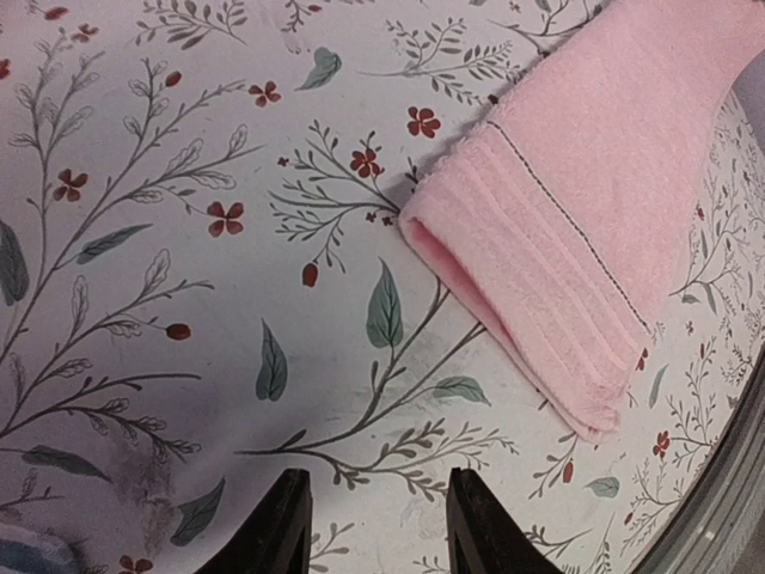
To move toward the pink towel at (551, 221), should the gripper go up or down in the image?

Up

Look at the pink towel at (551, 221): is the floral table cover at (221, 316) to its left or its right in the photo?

Left

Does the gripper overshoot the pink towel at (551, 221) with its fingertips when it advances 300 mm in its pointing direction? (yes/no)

Yes

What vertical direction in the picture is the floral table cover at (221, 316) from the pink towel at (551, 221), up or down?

Down

